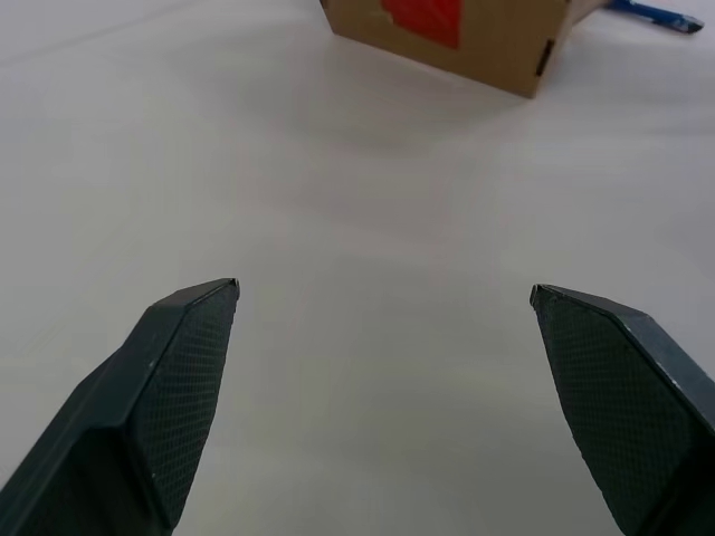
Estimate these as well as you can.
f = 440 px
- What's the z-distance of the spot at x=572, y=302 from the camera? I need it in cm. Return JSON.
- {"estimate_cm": 8.6}
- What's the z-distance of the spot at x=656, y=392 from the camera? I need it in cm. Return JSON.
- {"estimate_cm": 6.2}
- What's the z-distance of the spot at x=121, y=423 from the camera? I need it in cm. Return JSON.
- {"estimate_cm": 5.5}
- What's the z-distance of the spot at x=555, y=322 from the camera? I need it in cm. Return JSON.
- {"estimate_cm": 9.3}
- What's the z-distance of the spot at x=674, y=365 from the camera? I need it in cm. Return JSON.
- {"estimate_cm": 6.3}
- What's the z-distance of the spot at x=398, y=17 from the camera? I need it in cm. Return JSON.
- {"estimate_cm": 27.6}
